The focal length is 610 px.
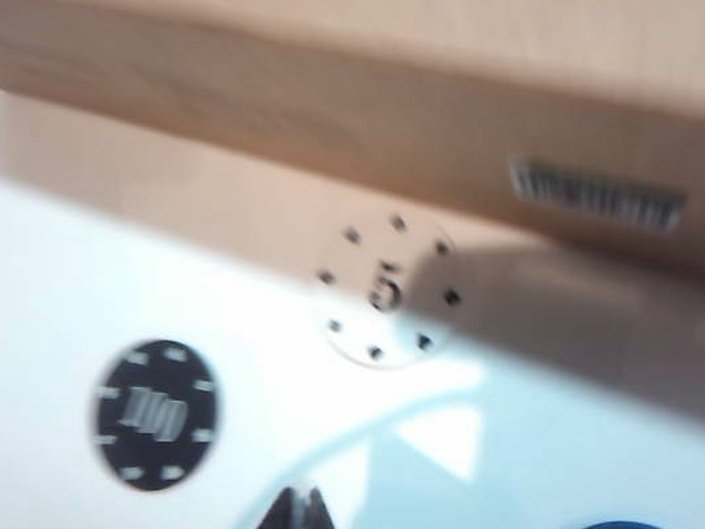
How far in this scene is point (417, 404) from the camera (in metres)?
0.14

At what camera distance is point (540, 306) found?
136 mm

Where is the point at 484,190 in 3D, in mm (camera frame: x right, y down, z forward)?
(27, -15, 122)

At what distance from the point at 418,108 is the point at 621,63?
32 millimetres

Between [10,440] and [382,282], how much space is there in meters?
0.12

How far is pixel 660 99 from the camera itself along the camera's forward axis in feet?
0.23

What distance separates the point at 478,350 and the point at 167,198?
98 mm

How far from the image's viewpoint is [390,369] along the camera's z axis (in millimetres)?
145

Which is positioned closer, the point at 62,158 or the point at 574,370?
the point at 574,370

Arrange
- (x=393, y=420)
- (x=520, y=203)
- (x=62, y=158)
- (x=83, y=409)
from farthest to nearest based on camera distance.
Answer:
(x=62, y=158) → (x=83, y=409) → (x=393, y=420) → (x=520, y=203)

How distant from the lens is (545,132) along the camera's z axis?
0.09 m

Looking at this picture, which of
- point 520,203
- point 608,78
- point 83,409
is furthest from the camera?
point 83,409

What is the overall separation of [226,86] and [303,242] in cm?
5.0

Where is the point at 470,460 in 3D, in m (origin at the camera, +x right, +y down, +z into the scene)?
(0.026, 0.043, 0.135)

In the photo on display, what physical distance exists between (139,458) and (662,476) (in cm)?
12.4

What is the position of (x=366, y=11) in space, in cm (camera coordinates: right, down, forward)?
(0.2, -3.6, 8.7)

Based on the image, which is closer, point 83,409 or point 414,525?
point 414,525

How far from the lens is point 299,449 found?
14.8cm

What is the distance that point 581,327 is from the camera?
0.435ft

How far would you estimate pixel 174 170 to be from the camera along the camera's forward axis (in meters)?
0.18

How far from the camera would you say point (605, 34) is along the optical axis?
7.5 centimetres

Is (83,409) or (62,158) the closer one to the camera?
(83,409)

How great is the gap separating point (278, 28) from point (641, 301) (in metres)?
0.09
